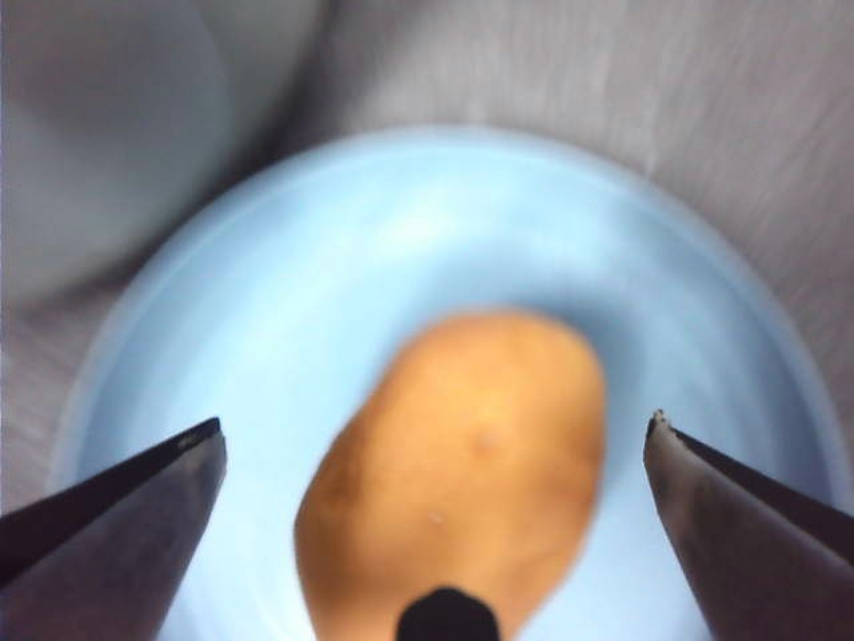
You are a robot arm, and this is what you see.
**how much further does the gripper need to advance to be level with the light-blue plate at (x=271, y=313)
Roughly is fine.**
Approx. 6 centimeters

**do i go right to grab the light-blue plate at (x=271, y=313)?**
No

